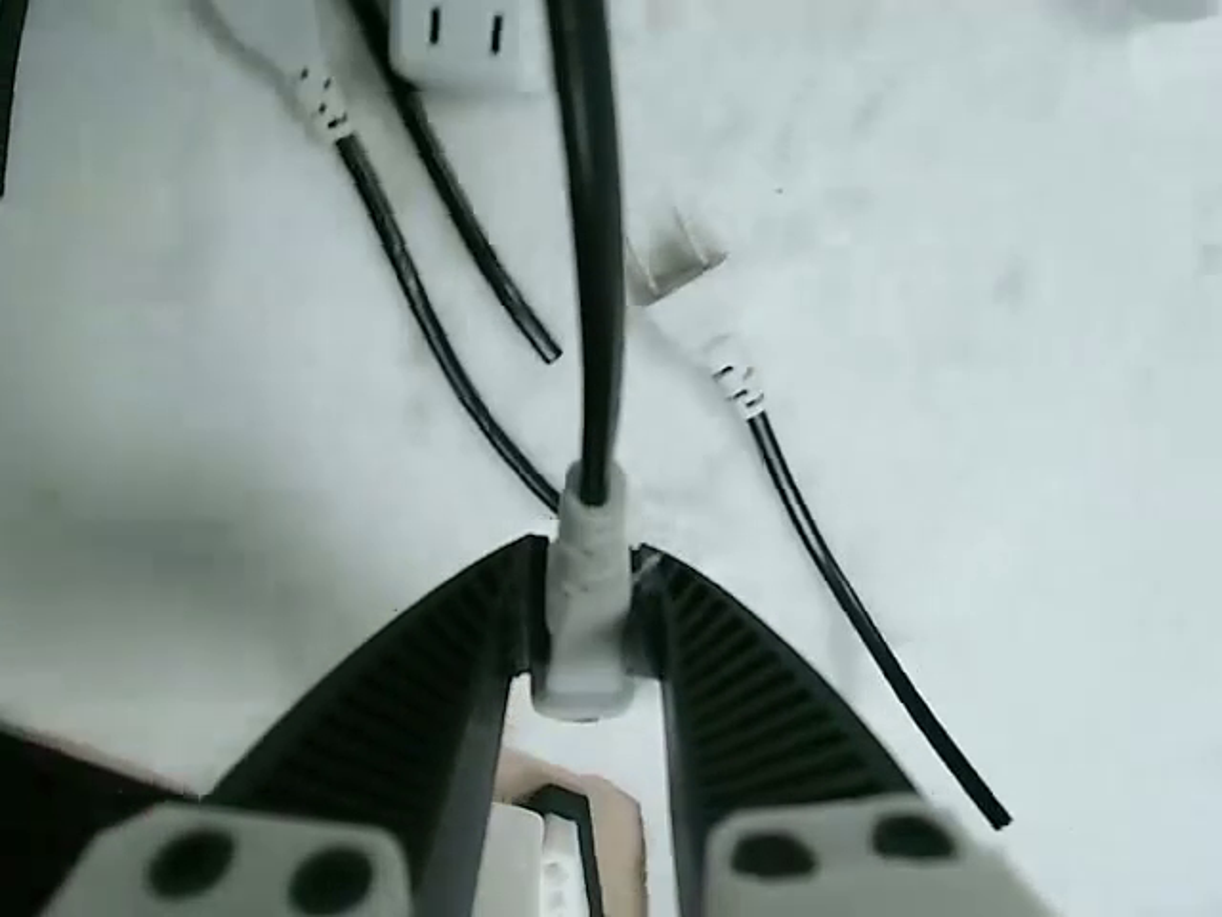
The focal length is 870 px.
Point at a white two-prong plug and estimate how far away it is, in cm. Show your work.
Pixel: (583, 648)
Opposite edges: (547, 588), (630, 596)
Size in pixels = √((630 − 547)² + (596 − 588)²) = 83 px
True size ≈ 1.2 cm
Distance = focal length × true size / size in pixels = 870 × 1.2 / 83 = 12.6 cm
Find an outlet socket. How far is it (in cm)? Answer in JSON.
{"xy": [461, 39], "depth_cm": 17.1}
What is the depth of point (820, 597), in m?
0.236
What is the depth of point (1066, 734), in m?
0.252
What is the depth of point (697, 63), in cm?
19.0
